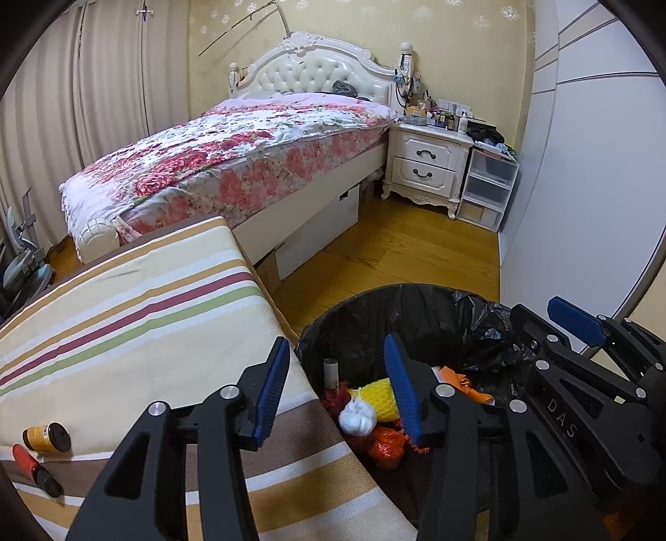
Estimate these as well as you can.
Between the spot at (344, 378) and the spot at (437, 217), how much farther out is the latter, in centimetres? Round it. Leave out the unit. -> 132
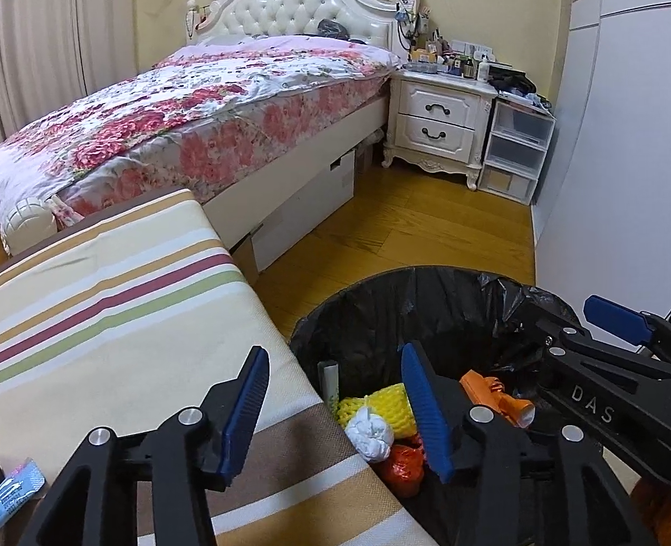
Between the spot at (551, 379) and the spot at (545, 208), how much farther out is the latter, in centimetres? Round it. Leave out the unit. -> 117
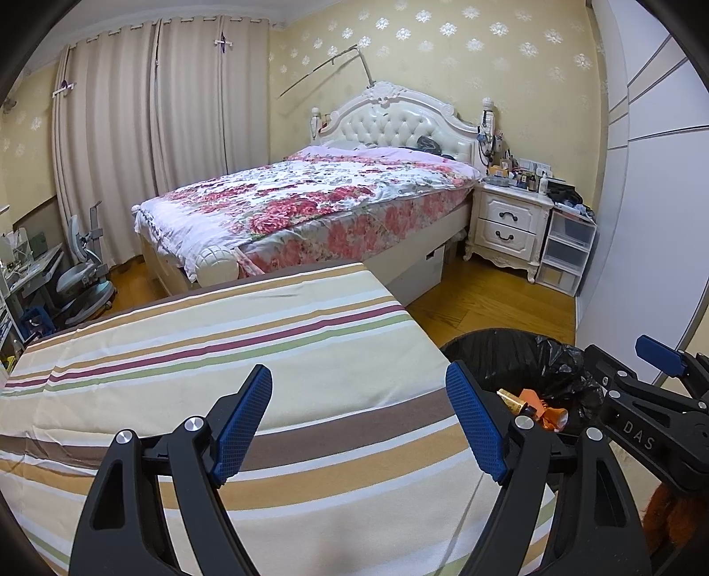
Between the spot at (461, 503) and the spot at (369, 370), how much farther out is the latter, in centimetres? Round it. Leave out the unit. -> 11
